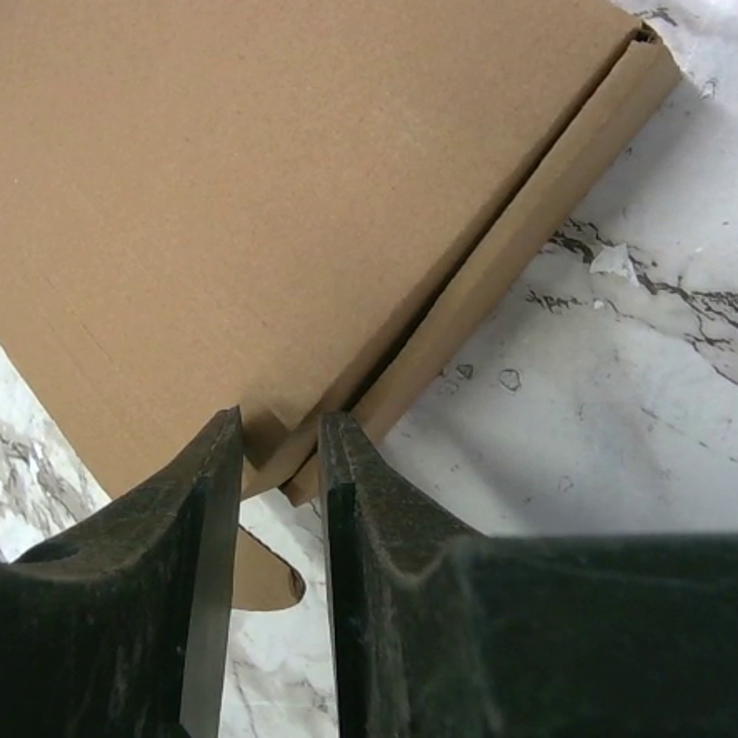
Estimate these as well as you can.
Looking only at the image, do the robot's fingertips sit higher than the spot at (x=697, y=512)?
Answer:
yes
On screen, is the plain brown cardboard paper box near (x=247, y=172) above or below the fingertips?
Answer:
above
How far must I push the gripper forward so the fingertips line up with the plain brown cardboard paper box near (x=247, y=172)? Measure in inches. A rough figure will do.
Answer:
2 inches
